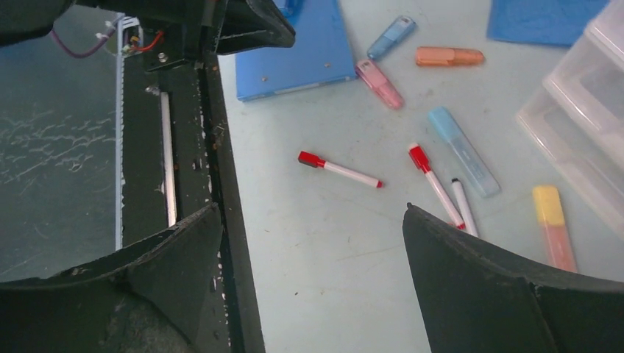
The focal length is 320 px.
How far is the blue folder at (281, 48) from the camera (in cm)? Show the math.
Real size ~ 16.1 cm
Endpoints: (235, 58), (346, 36)
Size in pixels = sqrt((346 - 235)**2 + (58 - 36)**2) = 113 px
Depth = focal length * real size / size in pixels = 320 * 16.1 / 113 = 45.6 cm
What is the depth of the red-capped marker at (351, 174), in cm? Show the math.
Real size ~ 10.5 cm
Endpoints: (299, 155), (382, 185)
Size in pixels = sqrt((382 - 299)**2 + (185 - 155)**2) = 88 px
Depth = focal length * real size / size in pixels = 320 * 10.5 / 88 = 38.2 cm
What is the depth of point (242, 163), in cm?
40.8
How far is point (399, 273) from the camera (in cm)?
33.4
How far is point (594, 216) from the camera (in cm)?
32.9
